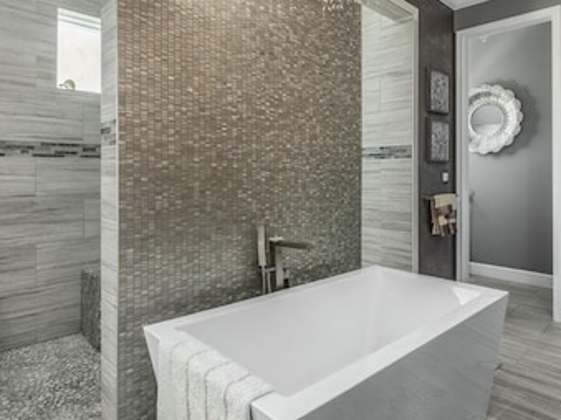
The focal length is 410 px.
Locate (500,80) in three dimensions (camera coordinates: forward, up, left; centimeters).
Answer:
(439, 149, -252)

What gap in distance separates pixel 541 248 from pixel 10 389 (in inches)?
179

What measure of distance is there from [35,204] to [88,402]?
1.34 metres

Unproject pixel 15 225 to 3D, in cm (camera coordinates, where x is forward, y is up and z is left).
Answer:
(281, -8, 169)

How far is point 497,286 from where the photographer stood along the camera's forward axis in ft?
13.7

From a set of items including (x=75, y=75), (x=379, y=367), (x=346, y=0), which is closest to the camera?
(x=379, y=367)

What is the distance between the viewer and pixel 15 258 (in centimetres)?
283

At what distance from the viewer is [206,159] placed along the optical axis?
1.90 m

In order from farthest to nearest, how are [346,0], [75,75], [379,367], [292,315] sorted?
[75,75], [346,0], [292,315], [379,367]

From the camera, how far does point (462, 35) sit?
3.61 m

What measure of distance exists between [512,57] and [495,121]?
0.73m

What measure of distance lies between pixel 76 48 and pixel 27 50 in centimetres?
38

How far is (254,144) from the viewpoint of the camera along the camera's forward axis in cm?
208

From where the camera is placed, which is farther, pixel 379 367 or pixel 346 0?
pixel 346 0

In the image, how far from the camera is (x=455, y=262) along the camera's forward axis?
3773mm

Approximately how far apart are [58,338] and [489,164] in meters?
4.42

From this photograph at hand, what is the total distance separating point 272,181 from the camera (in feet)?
7.17

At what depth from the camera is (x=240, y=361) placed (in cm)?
182

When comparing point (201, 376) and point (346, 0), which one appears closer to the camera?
point (201, 376)

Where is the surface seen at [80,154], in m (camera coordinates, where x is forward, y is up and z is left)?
(3.02, 0.42, 1.41)

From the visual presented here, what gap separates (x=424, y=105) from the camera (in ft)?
10.8

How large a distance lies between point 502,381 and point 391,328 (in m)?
0.77

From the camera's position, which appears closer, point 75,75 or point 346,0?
point 346,0
